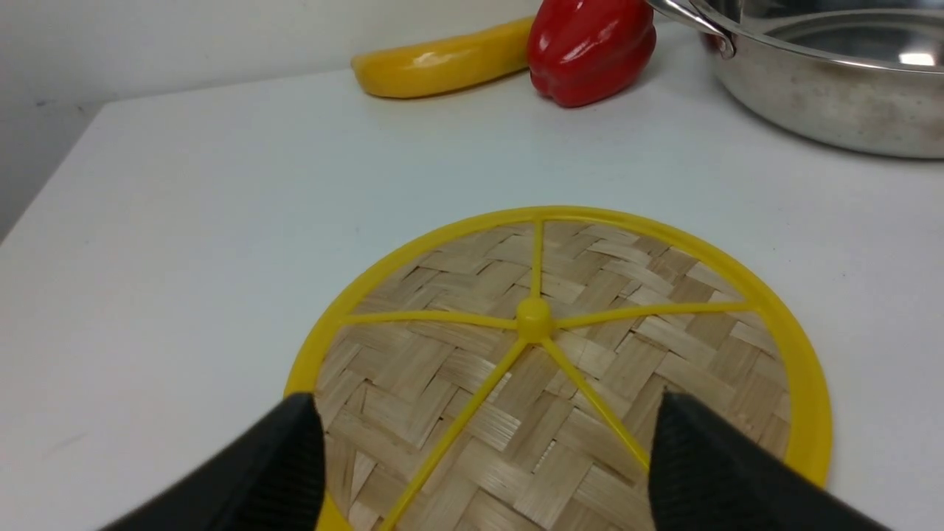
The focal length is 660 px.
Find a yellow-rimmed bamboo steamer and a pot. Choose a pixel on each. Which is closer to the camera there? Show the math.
Yellow-rimmed bamboo steamer: pixel (493, 356), depth: about 26.6 cm
Pot: pixel (830, 63), depth: about 32.3 cm
Compare the depths: 26.6 < 32.3
Closer to the camera: yellow-rimmed bamboo steamer
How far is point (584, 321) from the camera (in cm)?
27.2
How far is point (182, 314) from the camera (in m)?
0.331
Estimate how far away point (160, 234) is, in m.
0.383
